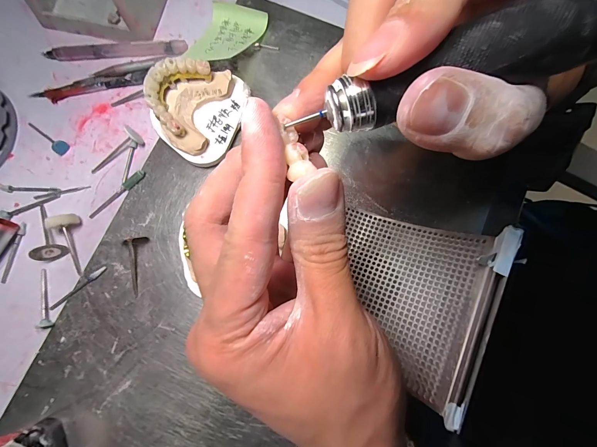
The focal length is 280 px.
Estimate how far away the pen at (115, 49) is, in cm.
23.6
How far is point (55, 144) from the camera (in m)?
0.22
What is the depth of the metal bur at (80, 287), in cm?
20.5
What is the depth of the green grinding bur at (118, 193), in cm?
21.7
